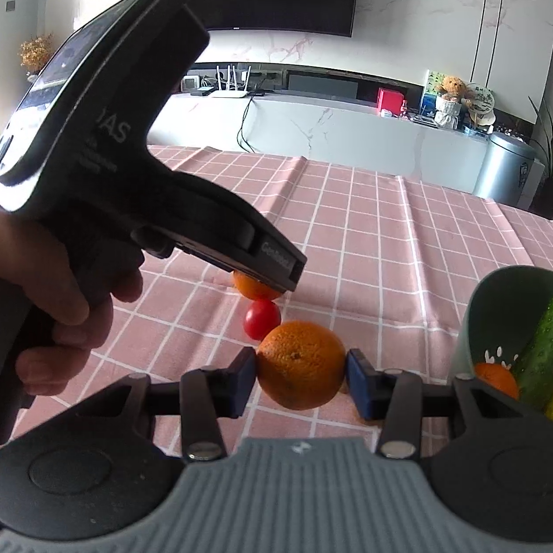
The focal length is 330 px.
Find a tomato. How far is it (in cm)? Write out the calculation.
Pixel: (261, 319)
Endpoints: (245, 332), (275, 304)
Size in the image = sqrt((275 - 245)^2 + (332 - 304)^2) = 41 px
Physical size: about 2.8 cm
Depth = focal length * physical size / size in the image = 330 * 2.8 / 41 = 22.5 cm
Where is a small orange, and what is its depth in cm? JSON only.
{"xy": [301, 365], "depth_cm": 11.9}
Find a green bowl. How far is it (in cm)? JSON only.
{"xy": [509, 303], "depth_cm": 20.6}
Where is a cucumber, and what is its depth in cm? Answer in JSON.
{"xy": [538, 369], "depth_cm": 16.3}
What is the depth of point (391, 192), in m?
0.467
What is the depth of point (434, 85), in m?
1.477
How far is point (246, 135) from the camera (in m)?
1.607
